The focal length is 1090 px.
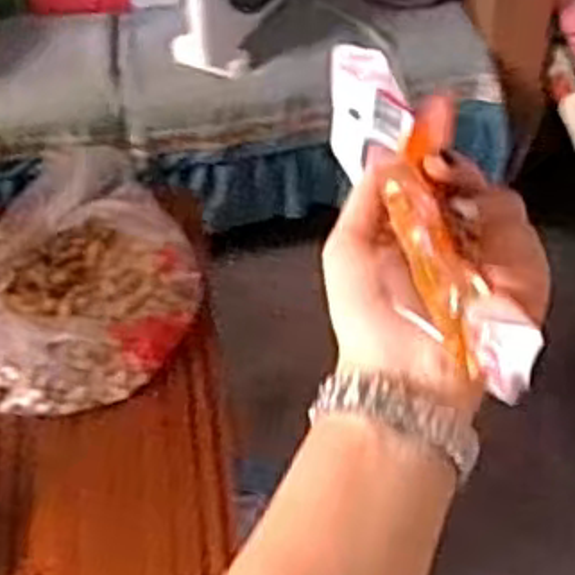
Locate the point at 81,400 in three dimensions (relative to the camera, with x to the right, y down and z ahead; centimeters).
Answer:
(-22.0, 12.0, 115.3)

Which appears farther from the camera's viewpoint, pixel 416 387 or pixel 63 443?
pixel 63 443

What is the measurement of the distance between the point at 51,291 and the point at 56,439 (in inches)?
7.09

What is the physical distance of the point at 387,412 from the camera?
0.398 m

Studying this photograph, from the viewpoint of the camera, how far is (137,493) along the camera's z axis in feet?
3.671

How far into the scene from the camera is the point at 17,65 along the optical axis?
5.313ft

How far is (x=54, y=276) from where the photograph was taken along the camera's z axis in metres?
1.244

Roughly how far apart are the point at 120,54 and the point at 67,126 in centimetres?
15.8

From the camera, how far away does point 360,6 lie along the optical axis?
1.684 metres

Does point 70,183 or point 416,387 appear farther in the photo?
point 70,183

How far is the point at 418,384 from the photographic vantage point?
40.1cm

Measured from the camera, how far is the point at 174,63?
5.504 ft

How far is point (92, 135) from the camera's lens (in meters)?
1.607

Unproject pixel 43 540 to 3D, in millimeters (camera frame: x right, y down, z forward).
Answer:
(-242, 250, 1081)

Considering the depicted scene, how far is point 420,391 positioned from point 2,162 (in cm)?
132.7

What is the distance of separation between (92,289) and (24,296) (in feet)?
0.270

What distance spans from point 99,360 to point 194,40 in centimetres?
61.8

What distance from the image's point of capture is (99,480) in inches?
44.29

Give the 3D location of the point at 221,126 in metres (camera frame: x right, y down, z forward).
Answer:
(-0.103, -0.249, 1.662)

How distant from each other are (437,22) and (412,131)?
1261 mm
